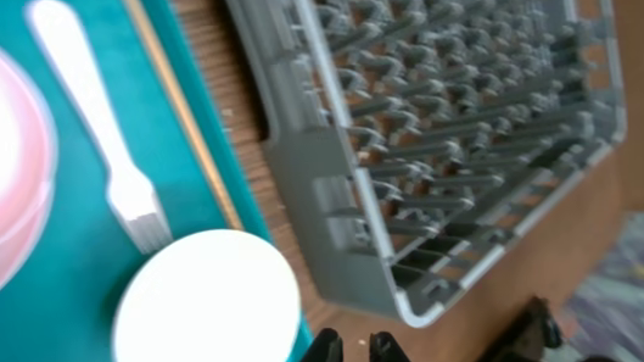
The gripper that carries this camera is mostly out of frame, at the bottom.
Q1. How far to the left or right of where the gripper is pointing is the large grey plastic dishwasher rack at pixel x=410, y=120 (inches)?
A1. 2.1 in to the right

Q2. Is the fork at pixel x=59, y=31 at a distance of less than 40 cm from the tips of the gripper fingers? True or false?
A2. true

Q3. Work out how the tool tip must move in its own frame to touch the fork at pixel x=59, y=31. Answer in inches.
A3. 6.9 in to the left, then 2.5 in up, then 7.1 in forward

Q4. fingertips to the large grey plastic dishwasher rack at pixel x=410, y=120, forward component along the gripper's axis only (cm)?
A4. 31.1 cm

